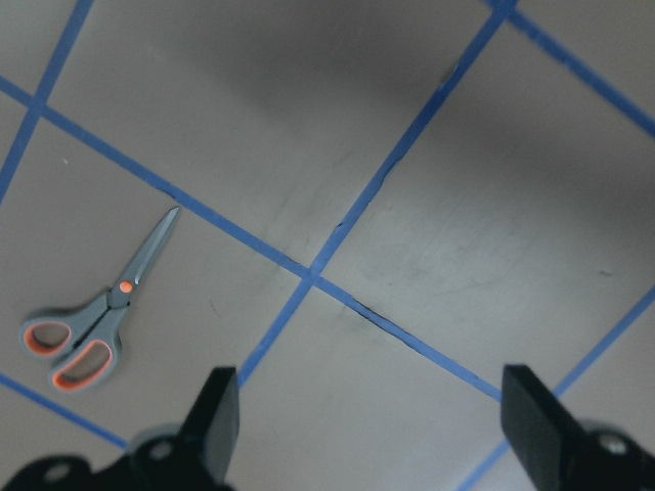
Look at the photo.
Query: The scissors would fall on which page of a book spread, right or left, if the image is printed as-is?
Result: left
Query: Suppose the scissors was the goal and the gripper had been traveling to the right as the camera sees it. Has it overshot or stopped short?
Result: overshot
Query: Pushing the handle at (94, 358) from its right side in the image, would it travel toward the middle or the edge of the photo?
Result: the edge
